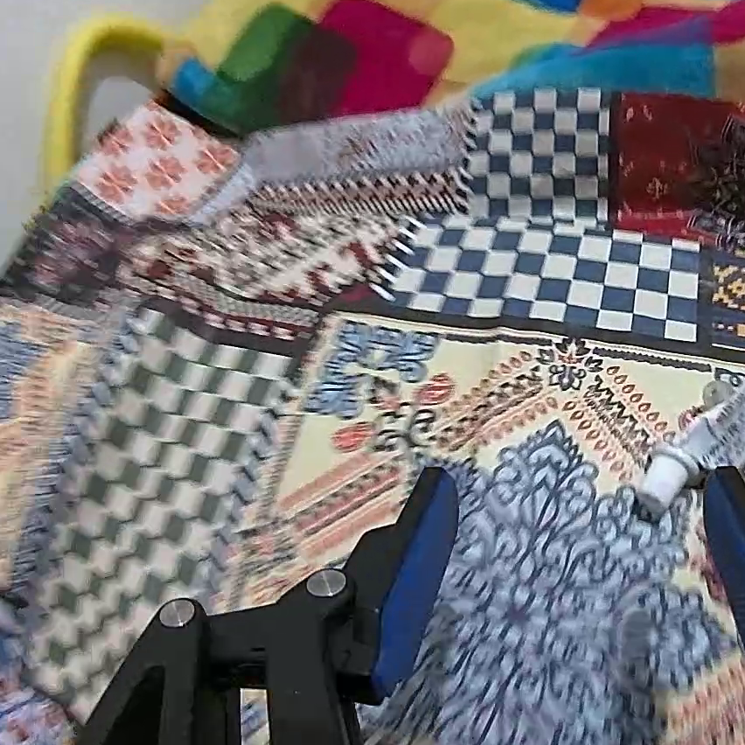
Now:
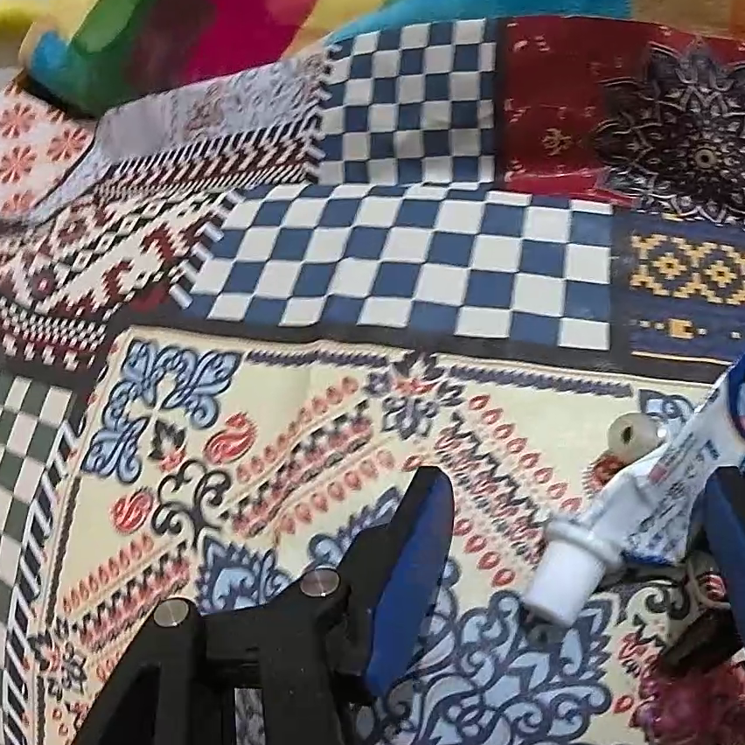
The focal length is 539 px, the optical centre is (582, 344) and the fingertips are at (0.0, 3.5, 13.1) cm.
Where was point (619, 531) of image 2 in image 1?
[698, 452]
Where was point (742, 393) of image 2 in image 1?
out of view
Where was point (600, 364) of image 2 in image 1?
[691, 350]
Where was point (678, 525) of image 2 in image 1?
[733, 451]
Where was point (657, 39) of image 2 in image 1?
[734, 112]
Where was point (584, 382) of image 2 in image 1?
[680, 361]
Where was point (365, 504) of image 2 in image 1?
[538, 428]
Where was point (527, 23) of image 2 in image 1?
[635, 97]
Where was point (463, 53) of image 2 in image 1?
[585, 119]
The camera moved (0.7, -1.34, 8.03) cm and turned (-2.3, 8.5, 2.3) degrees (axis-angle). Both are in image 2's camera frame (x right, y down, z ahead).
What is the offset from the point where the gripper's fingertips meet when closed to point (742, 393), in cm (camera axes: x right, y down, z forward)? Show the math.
Match in image 1: out of view, so can't triangulate
Depth by eye ~ 12.8 cm
Right of the camera = (x - centre x) * depth / focal length = (742 - 582) * 12.8 / 539 = 3.8 cm
Down from the camera = (y - centre y) * depth / focal length = (393 - 344) * 12.8 / 539 = 1.2 cm
Offset = (right, down, depth) - fingertips = (3.8, 1.2, 12.8) - (0.0, 3.5, 13.1) = (3.8, -2.3, -0.3) cm
Between the fingers? no
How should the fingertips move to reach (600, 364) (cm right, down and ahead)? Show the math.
Match in image 1: (691, 350)
Lens distortion: small
Corrected for the turn = (691, 350) rotated by (2.3, -8.5, -2.3) degrees = (609, 326)
Parallax in y = 326 - 364 = -38 px
Pixels from centre = 326 - 344 = -18 px
Depth = (focal length * move down - pixels from centre * move ahead) / parallax = (539 * (-1.34) - (-18) * 8.03) / (-38) = (-722.26 - (-144.54)) / (-38) = -577.72 / (-38) = 15.2 cm
Right of the camera = (x - centre x) * depth / focal length = (600 - 582) * 15.2 / 539 = 0.5 cm
Down from the camera = (y - centre y) * depth / focal length = (364 - 344) * 15.2 / 539 = 0.6 cm
Offset = (right, down, depth) - fingertips = (0.5, 0.6, 15.2) - (0.0, 3.5, 13.1) = (0.5, -2.9, 2.1) cm
Between the fingers? no
